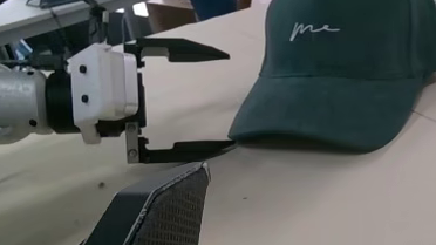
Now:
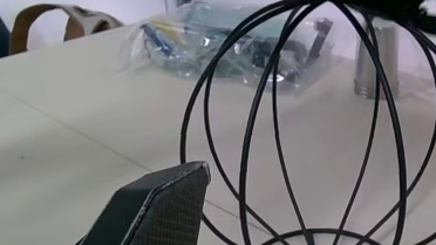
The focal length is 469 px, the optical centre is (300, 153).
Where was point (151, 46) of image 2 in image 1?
out of view
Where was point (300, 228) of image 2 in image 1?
out of view
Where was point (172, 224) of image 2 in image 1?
on the gripper
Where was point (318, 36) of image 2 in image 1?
out of view
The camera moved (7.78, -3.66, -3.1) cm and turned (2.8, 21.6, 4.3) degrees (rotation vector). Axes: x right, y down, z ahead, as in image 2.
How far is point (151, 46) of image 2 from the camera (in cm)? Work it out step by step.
Same point in image 1: out of view, so can't triangulate
Depth by eye ≈ 67.8 cm
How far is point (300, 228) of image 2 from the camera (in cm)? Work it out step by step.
Same point in image 1: out of view, so can't triangulate
Depth by eye ≈ 38.5 cm
